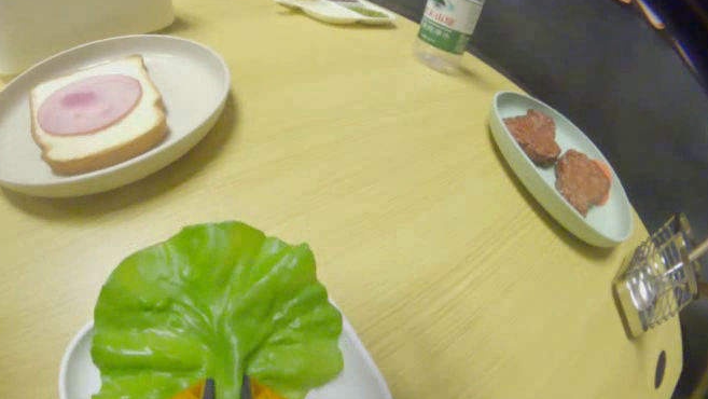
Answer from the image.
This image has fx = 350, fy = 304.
viewer distance to the green lettuce leaf at column 213, row 315: 127 mm
distance between the spot at column 161, row 272 and the round plate at column 193, row 83: 190 mm
distance camera to the pink ham slice at column 88, row 104: 185 mm
